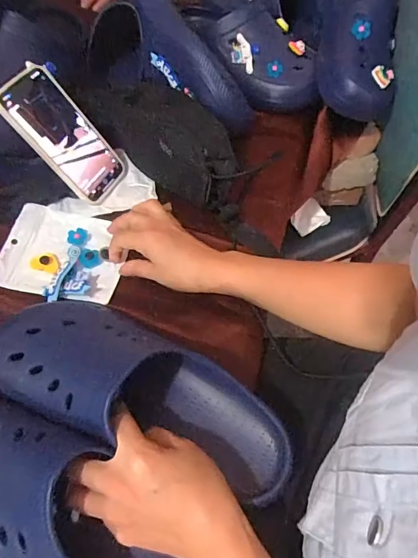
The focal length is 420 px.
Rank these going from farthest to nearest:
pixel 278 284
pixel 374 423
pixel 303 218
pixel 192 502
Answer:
1. pixel 303 218
2. pixel 278 284
3. pixel 192 502
4. pixel 374 423

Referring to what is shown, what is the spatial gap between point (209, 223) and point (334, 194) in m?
0.312

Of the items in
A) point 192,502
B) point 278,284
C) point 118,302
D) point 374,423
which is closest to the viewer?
point 374,423

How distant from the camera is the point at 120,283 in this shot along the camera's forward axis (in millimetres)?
500

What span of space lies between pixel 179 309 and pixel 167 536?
22.4 centimetres

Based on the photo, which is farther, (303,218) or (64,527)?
(303,218)

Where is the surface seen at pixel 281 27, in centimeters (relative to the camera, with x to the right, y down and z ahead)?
(11.4, -39.3, 65.0)

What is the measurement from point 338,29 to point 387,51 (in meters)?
0.079

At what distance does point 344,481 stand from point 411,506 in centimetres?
5.4

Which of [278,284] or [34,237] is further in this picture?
[34,237]

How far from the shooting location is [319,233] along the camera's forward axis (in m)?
0.740

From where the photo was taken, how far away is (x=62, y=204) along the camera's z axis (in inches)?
21.70

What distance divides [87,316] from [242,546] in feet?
0.805

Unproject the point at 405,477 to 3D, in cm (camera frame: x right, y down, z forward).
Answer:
(10.6, 10.7, 23.1)

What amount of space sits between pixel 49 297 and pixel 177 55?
1.211 ft

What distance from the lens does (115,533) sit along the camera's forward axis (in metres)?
0.321

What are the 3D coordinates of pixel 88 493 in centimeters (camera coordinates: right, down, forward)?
(-9.3, 16.5, 33.0)

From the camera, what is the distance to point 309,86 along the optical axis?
62.8cm

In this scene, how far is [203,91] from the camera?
56.7cm

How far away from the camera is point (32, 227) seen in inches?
20.69

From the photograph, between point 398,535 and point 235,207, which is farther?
point 235,207

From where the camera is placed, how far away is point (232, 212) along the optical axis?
52.9 cm

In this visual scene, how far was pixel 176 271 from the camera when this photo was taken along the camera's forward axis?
0.449m
